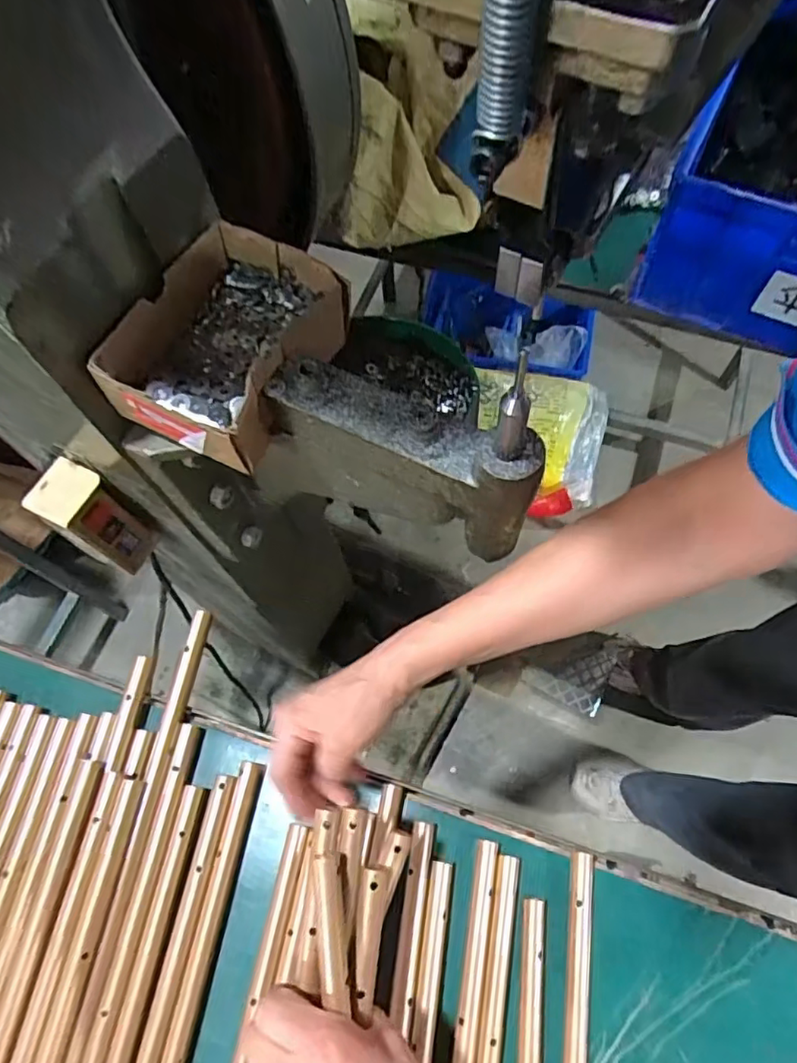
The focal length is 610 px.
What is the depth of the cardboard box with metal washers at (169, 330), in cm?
40.0
